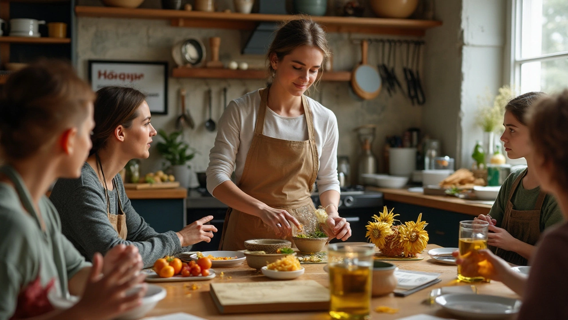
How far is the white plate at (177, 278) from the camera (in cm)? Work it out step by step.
Opposite edges: (145, 278), (215, 274)
Real size ~ 20.9 cm
Size in the image = sqrt((215 - 145)**2 + (278 - 274)**2) = 70 px
Focal length ~ 560 px
Depth = focal length * real size / size in the image = 560 * 20.9 / 70 = 167.2 cm
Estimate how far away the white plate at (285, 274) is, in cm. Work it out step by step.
Opposite edges: (261, 271), (304, 272)
Real size ~ 12.7 cm
Size in the image = sqrt((304 - 261)**2 + (272 - 271)**2) = 43 px
Depth = focal length * real size / size in the image = 560 * 12.7 / 43 = 165.4 cm
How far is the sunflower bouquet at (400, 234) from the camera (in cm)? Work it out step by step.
Opposite edges: (365, 234), (428, 234)
Real size ~ 22.3 cm
Size in the image = 428 - 365 = 63 px
Depth = focal length * real size / size in the image = 560 * 22.3 / 63 = 198.2 cm
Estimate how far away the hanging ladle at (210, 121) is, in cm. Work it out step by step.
Opposite edges: (210, 88), (209, 131)
Real size ~ 35.9 cm
Size in the image = sqrt((210 - 209)**2 + (131 - 88)**2) = 43 px
Depth = focal length * real size / size in the image = 560 * 35.9 / 43 = 467.5 cm
